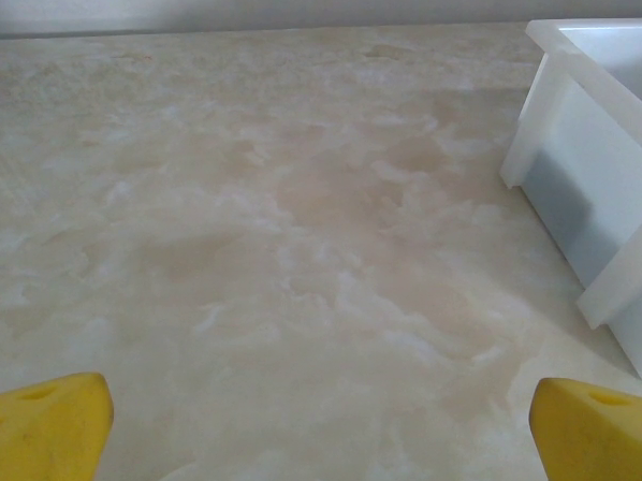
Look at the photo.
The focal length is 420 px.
Please tell me the depth of pixel (635, 140) as seen from the camera. (in centimetres) Reply in plain English.
=> 15cm, roughly.
Who's closer to the camera, pixel (158, 207) or pixel (294, 427)? Reply in plain English.
=> The closer one is pixel (294, 427).
From where this photo was taken, how far away is pixel (402, 25) in centimetres? Reply in plain English.
=> Close to 42cm.
Need to know the nearer one: pixel (511, 466) or pixel (546, 140). Reply in plain English.
=> Pixel (511, 466) sits closer.
